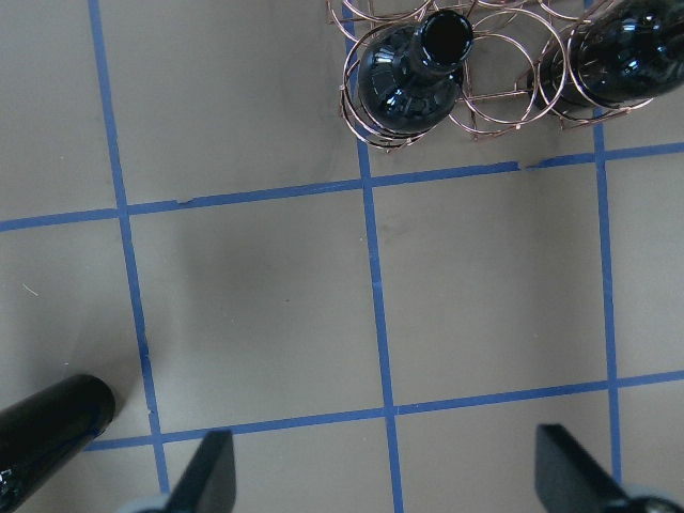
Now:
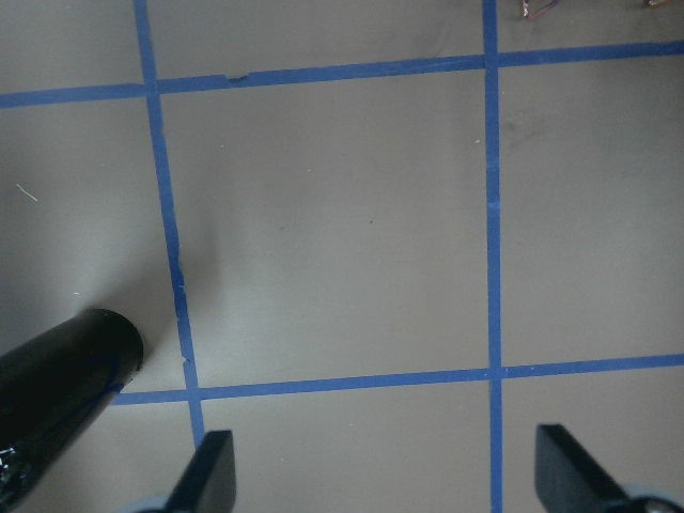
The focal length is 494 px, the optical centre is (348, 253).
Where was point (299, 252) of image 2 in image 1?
[235, 325]
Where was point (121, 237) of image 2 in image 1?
[100, 320]
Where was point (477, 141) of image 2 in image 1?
[361, 239]
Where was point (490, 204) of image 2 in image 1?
[374, 284]
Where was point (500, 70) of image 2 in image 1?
[373, 188]
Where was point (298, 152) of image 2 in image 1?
[231, 252]
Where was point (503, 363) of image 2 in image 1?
[395, 403]
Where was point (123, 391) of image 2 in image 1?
[101, 437]
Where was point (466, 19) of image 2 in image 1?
[346, 156]
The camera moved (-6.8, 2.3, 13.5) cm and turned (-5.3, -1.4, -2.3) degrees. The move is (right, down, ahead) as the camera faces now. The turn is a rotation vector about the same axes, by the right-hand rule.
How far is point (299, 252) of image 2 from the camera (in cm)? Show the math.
In image 1: (235, 325)
Lens distortion: small
Corrected for the turn = (235, 325) rotated by (5.3, 1.4, 2.3) degrees = (247, 274)
Shift in x = 247 - 299 = -52 px
Pixels from centre = 247 - 348 = -101 px
Depth = (focal length * move right - pixels from centre * move ahead) / shift = (494 * (-6.8) - (-101) * 13.5) / (-52) = (-3359.2 - (-1363.5)) / (-52) = -1995.7 / (-52) = 38.4 cm
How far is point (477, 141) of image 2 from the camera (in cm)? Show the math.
In image 1: (361, 239)
Lens distortion: small
Corrected for the turn = (361, 239) rotated by (5.3, 1.4, 2.3) degrees = (375, 194)
Shift in x = 375 - 477 = -102 px
Pixels from centre = 375 - 348 = 27 px
Depth = (focal length * move right - pixels from centre * move ahead) / shift = (494 * (-6.8) - 27 * 13.5) / (-102) = (-3359.2 - 364.5) / (-102) = -3723.7 / (-102) = 36.5 cm
